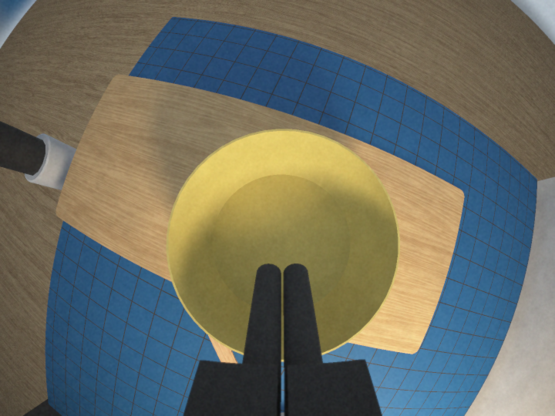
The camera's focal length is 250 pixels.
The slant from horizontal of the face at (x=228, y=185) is 65°.
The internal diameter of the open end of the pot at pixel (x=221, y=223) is 20.8 centimeters.
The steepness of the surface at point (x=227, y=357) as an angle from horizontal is 0°.
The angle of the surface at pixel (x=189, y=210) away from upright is 7°.
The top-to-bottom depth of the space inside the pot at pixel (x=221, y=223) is 8.5 centimeters.
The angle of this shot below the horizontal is 84°.
